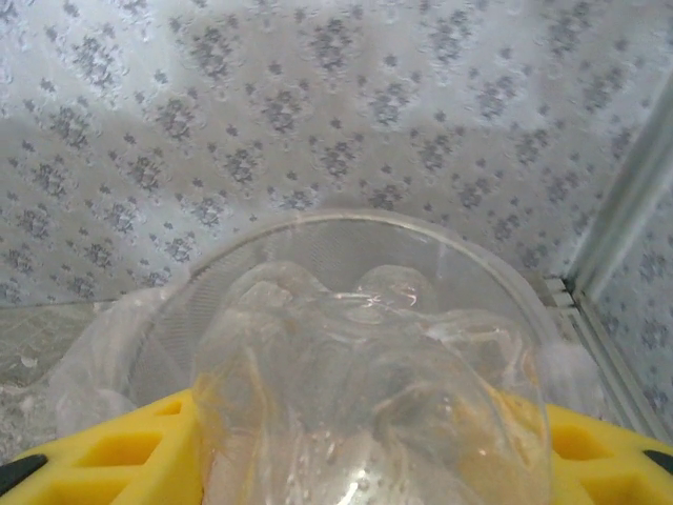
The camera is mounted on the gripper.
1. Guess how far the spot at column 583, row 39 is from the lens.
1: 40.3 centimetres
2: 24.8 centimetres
1
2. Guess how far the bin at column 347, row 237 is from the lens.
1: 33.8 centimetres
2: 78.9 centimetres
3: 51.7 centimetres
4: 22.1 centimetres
1
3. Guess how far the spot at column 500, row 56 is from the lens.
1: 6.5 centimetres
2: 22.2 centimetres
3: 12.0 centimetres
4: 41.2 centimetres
4
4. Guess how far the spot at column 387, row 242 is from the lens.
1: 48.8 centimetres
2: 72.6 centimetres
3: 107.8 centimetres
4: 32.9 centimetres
4
